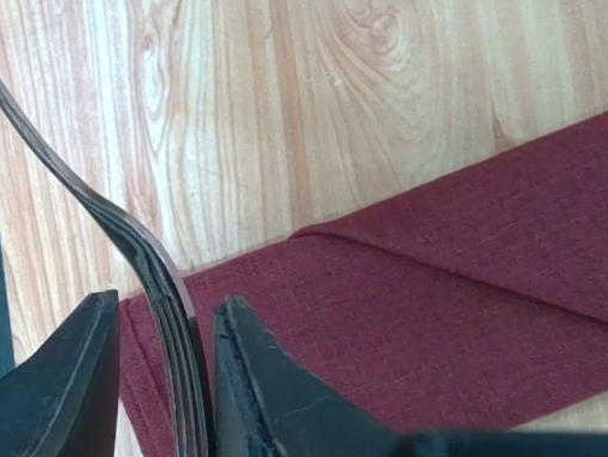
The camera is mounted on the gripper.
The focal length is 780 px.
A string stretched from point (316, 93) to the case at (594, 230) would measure eleven centimetres.
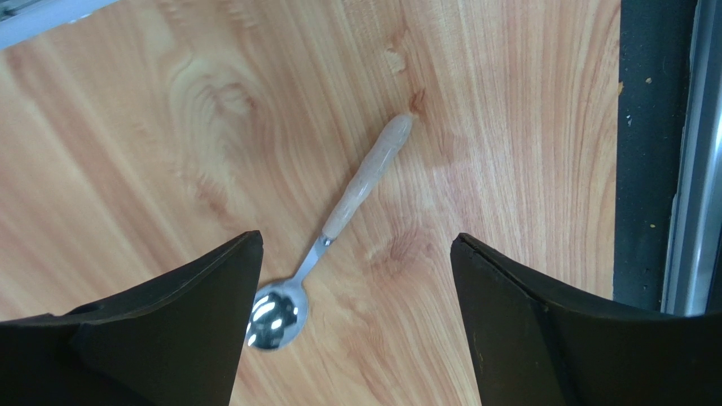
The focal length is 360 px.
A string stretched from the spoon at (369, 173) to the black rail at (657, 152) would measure fourteen centimetres.
